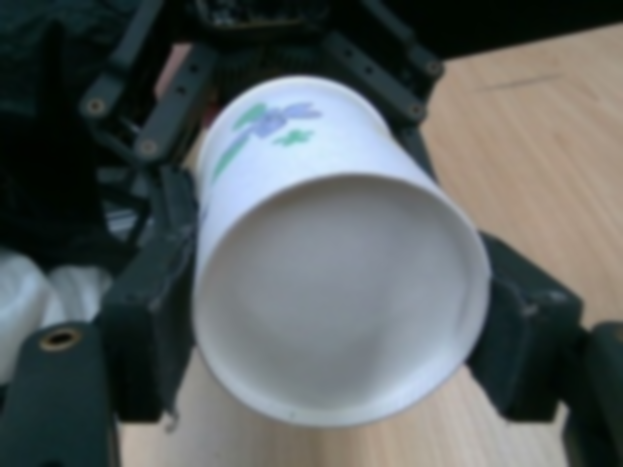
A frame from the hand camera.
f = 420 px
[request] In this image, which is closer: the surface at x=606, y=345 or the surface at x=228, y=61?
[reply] surface at x=606, y=345
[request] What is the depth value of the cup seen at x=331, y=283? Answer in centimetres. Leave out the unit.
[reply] 7.7
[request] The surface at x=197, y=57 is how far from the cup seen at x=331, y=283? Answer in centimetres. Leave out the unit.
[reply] 11.1
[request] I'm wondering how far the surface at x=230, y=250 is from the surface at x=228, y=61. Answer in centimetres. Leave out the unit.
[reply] 10.7
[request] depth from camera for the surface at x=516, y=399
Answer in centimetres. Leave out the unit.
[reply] 7.6
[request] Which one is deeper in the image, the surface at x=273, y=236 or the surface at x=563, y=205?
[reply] surface at x=563, y=205
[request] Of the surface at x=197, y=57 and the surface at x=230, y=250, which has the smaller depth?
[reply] surface at x=230, y=250
